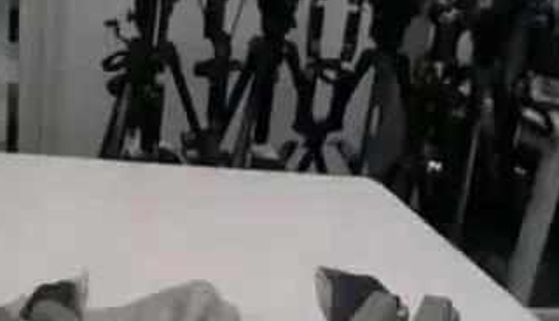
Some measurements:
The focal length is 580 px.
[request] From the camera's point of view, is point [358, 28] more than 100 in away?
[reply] no
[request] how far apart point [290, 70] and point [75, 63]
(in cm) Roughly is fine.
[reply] approx 61 cm
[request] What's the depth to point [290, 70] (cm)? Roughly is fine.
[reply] About 133 cm.
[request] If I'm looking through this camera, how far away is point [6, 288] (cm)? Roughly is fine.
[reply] Depth: 39 cm.
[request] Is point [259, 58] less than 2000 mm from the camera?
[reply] yes
